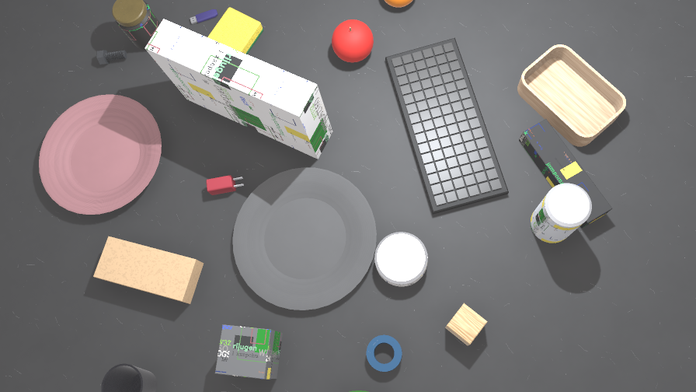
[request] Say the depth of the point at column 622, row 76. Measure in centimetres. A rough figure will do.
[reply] 105
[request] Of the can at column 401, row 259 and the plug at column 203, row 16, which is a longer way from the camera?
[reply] plug
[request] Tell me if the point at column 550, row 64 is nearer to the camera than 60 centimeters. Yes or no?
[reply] No.
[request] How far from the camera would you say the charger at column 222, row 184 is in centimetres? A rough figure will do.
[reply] 104
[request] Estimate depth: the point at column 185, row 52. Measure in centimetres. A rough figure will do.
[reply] 94
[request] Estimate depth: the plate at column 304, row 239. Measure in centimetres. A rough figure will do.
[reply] 102
